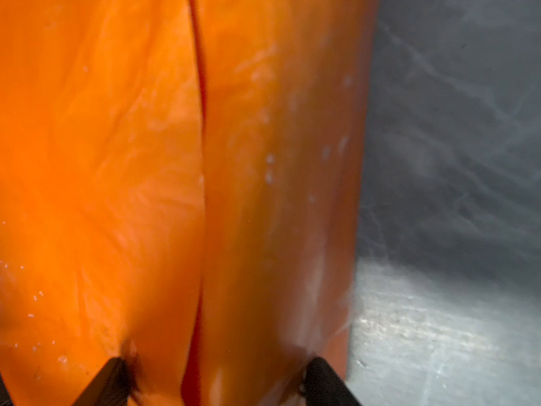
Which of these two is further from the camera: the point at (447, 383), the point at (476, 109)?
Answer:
The point at (447, 383)
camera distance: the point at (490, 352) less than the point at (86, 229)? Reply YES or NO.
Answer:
NO
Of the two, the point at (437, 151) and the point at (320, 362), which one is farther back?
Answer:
The point at (437, 151)
